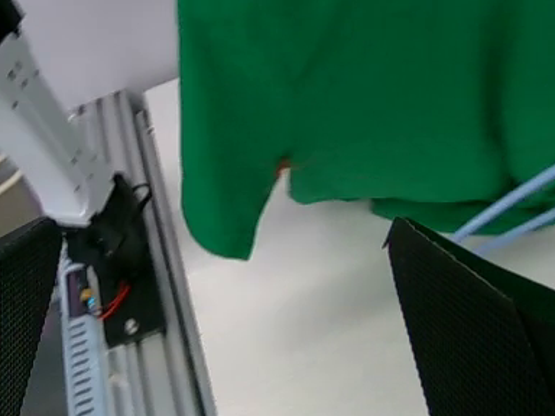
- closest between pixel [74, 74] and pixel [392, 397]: pixel [392, 397]
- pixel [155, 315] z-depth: 61.5 cm
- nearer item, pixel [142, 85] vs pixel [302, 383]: pixel [302, 383]
